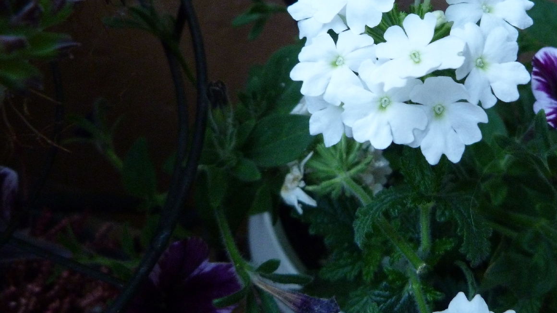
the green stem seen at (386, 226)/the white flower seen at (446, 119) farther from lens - the green stem
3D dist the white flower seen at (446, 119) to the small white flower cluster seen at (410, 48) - 0.7 in
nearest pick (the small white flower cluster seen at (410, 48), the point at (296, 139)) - the small white flower cluster seen at (410, 48)
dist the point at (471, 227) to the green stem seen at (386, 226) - 1.1 in
